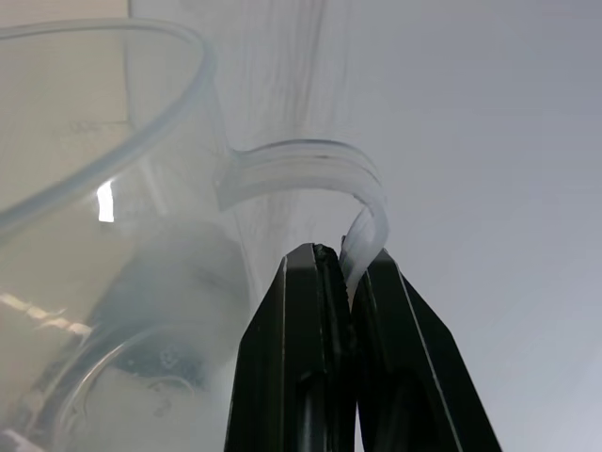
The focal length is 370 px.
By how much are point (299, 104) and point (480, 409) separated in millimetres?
551

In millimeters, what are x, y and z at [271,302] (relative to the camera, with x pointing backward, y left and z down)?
(-68, 6, 15)

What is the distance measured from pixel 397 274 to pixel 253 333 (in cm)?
3.0

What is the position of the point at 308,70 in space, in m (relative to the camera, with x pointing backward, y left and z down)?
(-0.548, -0.011, -0.230)

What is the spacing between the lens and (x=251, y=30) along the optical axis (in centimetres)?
52.2

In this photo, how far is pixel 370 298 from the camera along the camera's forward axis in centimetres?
6.7

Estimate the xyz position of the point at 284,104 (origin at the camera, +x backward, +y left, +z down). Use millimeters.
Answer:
(-569, 26, -184)

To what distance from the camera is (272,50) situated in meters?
0.54

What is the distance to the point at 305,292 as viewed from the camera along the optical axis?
6.9cm

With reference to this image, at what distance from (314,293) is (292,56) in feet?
1.77

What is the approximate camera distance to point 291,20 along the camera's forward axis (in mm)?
521

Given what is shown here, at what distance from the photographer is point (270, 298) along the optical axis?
69 millimetres

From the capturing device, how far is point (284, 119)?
574 mm

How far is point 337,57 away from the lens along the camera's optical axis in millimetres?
530

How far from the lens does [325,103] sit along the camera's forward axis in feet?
1.84

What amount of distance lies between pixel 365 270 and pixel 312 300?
1.3 cm

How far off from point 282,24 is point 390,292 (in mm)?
545
